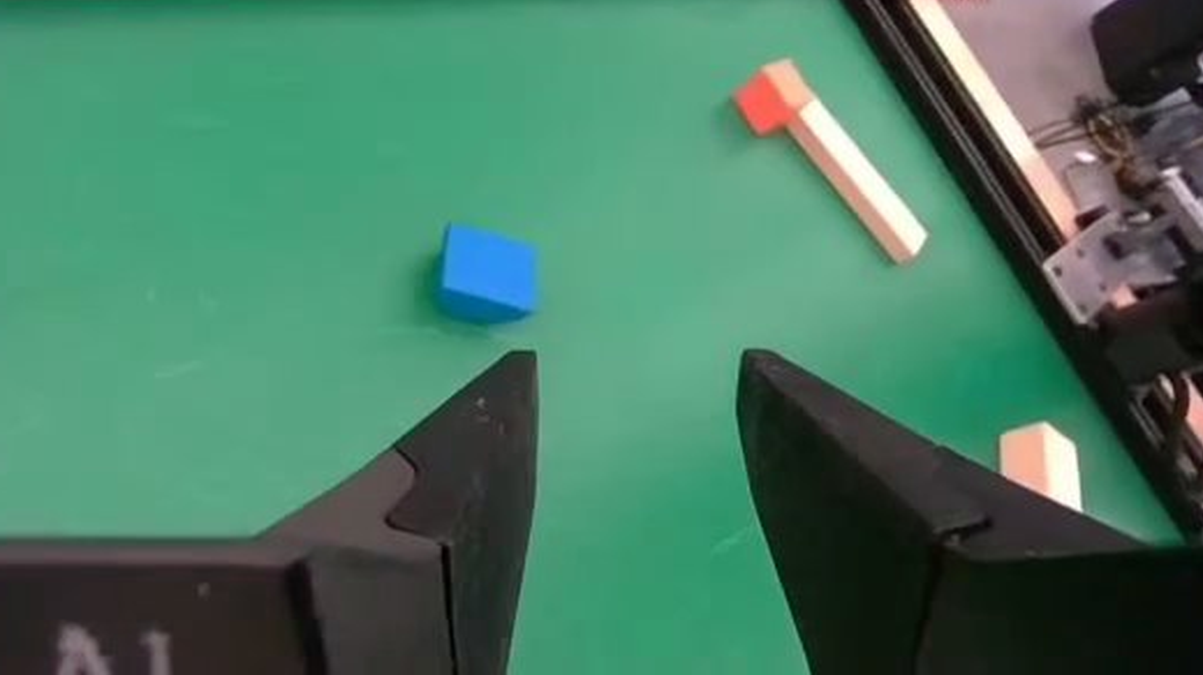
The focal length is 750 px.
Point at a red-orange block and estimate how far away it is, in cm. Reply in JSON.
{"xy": [776, 95], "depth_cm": 43.9}
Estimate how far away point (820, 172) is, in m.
0.474
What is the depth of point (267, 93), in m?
0.294
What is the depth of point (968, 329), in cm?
48.5
